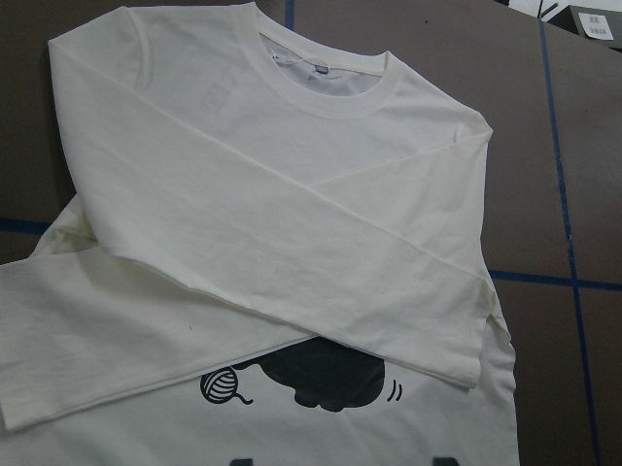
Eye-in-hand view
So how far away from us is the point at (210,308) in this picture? 38.8 centimetres
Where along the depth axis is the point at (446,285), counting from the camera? 48.9 centimetres
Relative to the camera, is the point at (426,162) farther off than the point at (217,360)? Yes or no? yes
